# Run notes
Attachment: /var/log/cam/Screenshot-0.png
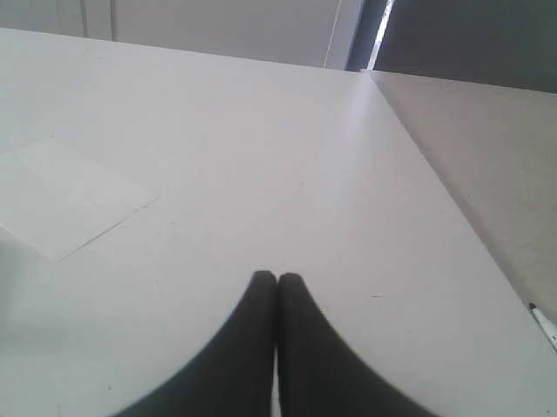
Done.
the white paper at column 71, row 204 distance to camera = 37 cm
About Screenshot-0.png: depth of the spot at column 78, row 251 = 33 cm
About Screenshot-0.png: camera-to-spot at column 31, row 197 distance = 37 cm
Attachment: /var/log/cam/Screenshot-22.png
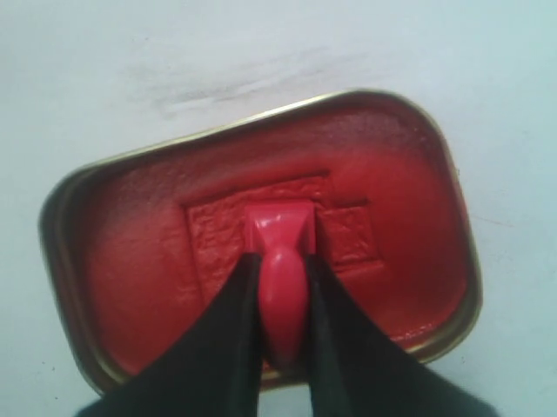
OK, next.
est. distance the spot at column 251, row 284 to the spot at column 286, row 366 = 2 cm
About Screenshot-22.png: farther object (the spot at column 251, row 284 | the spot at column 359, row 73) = the spot at column 359, row 73
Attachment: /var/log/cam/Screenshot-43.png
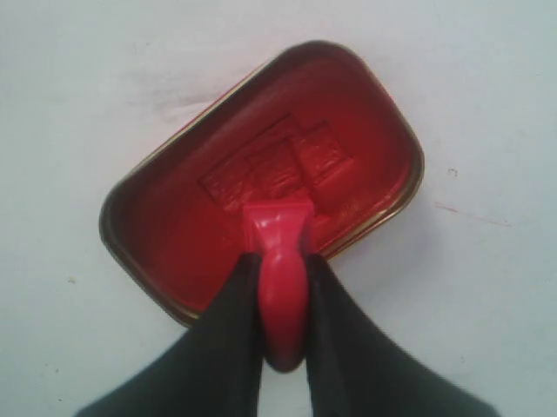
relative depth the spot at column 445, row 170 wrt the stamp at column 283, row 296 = 10 cm
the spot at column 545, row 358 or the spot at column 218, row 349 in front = the spot at column 218, row 349
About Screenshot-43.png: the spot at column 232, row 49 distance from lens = 19 cm
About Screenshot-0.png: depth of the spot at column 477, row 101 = 73 cm
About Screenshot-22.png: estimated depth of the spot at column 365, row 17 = 18 cm
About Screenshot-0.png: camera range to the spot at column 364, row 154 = 51 cm
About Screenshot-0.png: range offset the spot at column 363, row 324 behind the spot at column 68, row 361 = 5 cm
